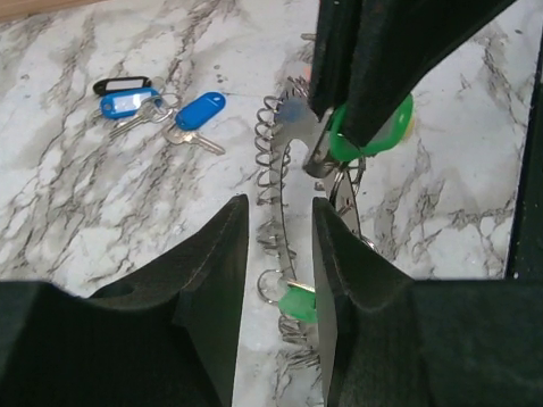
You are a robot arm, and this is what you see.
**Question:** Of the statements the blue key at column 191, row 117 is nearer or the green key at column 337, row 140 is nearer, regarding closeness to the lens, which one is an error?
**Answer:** the blue key is nearer

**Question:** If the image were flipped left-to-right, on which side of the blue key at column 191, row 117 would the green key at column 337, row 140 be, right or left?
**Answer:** left

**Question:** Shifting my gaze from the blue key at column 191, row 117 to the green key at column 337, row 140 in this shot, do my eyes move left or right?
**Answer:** right

